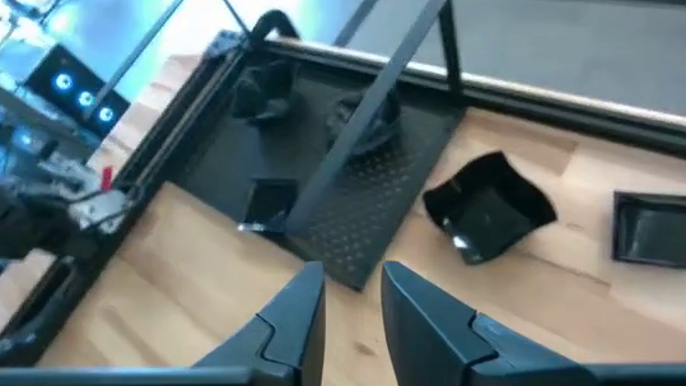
Relative to the end effector, the square glossy black mini plate at 662,222 falls on the right.
The square glossy black mini plate at 662,222 is at a depth of 32.7cm.
